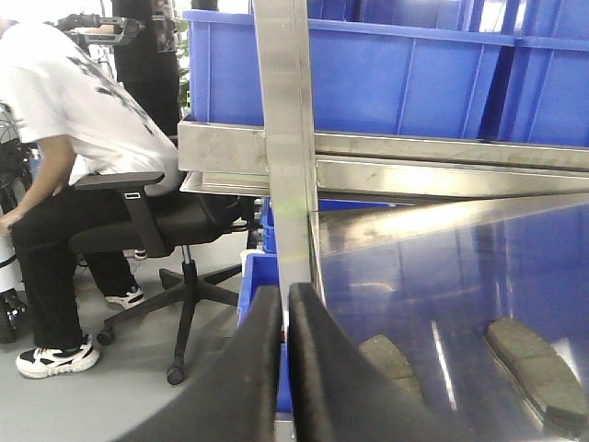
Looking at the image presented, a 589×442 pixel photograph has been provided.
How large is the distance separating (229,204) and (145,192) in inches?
9.82

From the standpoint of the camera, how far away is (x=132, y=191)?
1.284 metres

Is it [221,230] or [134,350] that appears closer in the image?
[221,230]

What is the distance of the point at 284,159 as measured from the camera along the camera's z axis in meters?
0.621

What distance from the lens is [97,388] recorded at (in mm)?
1532

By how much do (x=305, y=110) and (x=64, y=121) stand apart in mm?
1046

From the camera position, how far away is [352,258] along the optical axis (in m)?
0.508

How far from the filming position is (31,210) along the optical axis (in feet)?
4.712

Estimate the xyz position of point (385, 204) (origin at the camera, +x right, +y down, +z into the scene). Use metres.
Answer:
(0.146, 0.007, 0.643)

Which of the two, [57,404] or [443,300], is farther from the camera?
[57,404]

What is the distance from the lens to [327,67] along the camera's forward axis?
0.658m

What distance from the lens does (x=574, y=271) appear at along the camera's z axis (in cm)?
44.4

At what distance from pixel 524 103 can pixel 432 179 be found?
20.3 centimetres

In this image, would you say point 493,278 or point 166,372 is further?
point 166,372

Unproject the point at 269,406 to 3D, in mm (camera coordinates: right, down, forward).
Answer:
(-2, 31, 68)

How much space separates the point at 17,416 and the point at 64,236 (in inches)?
23.22

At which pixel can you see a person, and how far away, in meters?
[65, 165], 1.418 meters

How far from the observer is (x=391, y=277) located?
460 mm
